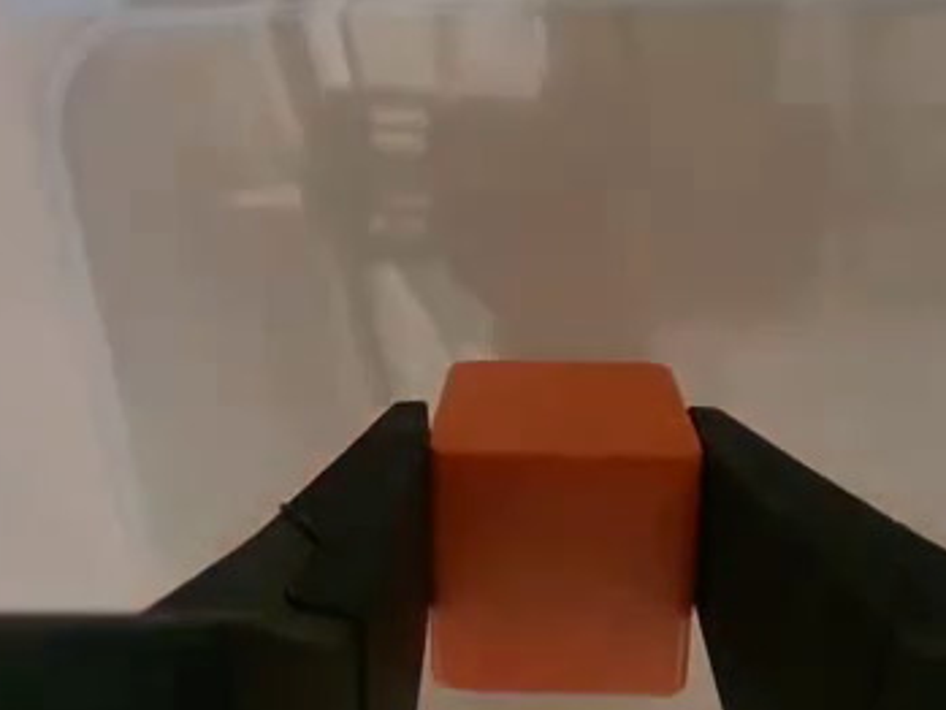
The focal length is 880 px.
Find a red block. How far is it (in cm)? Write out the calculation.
Position in the image: (557, 518)
Edges: (566, 364), (566, 692)
Apparent size = 692 − 364 = 328 px
Real size ≈ 3.7 cm
Depth = focal length × real size / apparent size = 880 × 3.7 / 328 = 9.9 cm
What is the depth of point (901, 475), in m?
0.140
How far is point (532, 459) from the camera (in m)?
0.089
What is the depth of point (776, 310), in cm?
13.3
